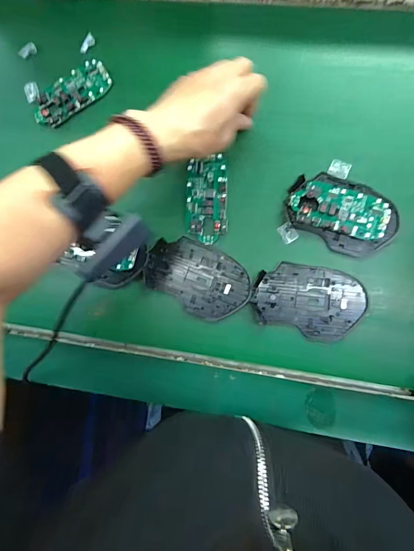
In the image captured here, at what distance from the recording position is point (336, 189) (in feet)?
1.164

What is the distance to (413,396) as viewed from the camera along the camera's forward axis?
337 millimetres

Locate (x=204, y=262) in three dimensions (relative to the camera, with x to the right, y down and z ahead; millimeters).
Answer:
(-3, -14, 369)

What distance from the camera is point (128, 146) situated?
10.56 inches

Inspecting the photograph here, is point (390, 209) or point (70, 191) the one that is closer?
point (70, 191)

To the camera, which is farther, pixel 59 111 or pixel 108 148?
pixel 59 111

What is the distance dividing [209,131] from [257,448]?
253mm

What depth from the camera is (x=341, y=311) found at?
1.146 feet

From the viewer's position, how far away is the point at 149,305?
1.463ft

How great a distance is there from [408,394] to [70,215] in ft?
1.170

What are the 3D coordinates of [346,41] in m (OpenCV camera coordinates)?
(0.156, -0.262, 0.378)

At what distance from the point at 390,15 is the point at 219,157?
0.233 meters

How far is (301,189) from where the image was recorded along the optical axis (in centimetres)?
36.0

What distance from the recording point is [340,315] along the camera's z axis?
349mm

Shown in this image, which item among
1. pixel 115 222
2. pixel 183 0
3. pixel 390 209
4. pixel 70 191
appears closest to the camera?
pixel 70 191

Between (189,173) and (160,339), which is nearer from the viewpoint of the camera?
(189,173)

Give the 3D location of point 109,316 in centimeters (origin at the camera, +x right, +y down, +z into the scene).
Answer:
(-12.2, 5.1, 42.1)

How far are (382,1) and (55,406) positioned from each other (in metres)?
0.765

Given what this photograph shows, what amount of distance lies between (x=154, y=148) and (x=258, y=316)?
0.195m

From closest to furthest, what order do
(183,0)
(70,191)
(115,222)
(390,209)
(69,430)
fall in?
(70,191) < (115,222) < (390,209) < (183,0) < (69,430)

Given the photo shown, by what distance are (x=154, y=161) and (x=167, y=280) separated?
0.445 ft

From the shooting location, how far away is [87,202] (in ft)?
0.842

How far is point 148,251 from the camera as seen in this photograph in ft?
1.219
